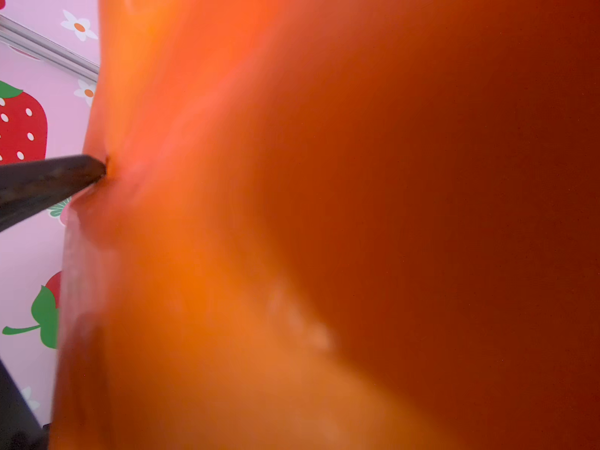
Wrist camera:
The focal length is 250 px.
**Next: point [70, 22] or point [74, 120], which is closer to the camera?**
Point [70, 22].

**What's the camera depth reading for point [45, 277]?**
46.9 centimetres.

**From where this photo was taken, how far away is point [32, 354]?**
44.1 centimetres.

